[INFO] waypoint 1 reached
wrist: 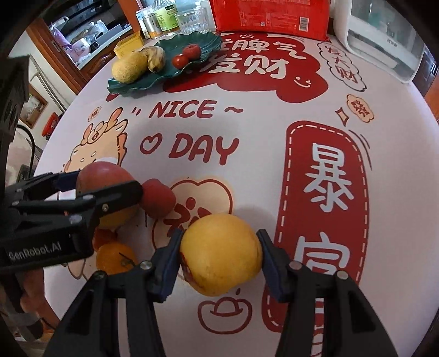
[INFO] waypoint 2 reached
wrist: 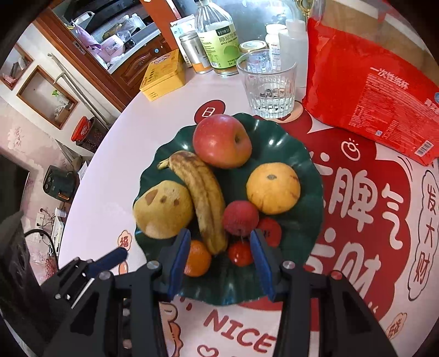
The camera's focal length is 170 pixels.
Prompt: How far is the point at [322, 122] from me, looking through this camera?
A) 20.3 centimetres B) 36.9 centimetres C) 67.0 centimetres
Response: A)

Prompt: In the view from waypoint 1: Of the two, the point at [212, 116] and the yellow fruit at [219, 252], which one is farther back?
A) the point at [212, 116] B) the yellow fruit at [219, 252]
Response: A)

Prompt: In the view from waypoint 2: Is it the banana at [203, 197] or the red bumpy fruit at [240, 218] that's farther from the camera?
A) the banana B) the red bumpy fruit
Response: A)

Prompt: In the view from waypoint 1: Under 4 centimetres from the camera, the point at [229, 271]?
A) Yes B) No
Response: B)

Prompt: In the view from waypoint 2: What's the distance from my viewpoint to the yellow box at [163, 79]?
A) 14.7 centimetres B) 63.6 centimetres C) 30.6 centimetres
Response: C)

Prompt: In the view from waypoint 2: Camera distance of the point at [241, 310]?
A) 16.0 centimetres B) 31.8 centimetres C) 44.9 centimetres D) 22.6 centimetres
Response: A)

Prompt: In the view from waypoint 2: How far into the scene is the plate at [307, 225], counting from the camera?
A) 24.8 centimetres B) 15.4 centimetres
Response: B)

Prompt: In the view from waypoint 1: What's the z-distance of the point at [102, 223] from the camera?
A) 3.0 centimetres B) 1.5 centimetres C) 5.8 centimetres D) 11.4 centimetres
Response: D)

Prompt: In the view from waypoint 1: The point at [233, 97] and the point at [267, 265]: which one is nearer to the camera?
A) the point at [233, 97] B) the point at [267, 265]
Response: B)

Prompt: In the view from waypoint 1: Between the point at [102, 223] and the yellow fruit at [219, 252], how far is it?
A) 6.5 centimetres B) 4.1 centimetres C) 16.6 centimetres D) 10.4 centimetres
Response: D)

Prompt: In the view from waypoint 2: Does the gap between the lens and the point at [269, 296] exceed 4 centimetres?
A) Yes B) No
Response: A)

